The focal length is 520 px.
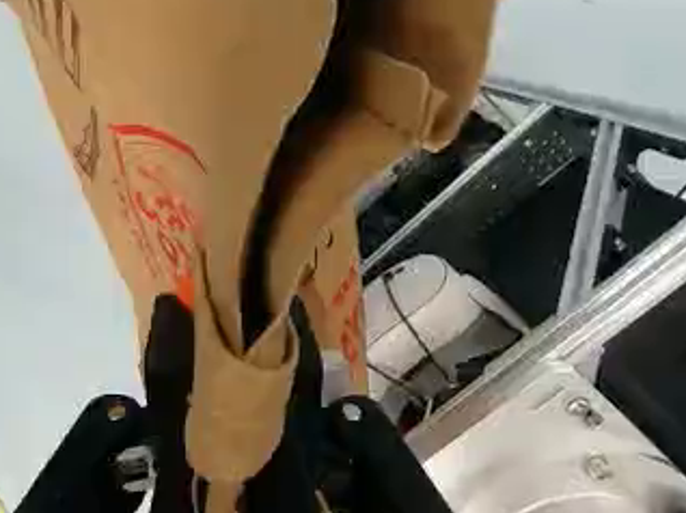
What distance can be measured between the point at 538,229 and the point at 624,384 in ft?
0.546

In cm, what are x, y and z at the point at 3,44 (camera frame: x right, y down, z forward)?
(-53.1, -33.3, 69.1)

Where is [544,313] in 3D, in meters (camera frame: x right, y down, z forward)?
(0.163, 0.045, 0.482)

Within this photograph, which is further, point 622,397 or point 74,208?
point 74,208

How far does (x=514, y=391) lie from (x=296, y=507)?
0.287m

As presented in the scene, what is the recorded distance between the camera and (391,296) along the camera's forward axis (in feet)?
1.666

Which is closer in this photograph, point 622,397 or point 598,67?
point 622,397

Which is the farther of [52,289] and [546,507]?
[52,289]

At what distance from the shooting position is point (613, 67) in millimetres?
891

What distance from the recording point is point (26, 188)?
0.796m

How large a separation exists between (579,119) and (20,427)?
1.115 m

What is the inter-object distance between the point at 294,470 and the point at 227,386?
23 mm

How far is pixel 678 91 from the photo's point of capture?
0.923 m

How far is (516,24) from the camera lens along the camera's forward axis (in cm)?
83.6

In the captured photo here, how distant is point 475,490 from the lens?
39.0cm

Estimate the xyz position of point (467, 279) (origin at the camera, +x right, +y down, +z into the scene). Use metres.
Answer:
(0.107, 0.019, 0.502)

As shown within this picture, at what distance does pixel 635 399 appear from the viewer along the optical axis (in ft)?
1.410

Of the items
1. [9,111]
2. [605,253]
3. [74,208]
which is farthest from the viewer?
[74,208]

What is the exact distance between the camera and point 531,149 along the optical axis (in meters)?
0.560

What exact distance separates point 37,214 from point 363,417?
0.880 m

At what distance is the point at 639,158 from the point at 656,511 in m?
0.250

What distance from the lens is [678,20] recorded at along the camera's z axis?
87.6 centimetres

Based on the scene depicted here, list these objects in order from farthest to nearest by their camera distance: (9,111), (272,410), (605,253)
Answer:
(9,111)
(605,253)
(272,410)
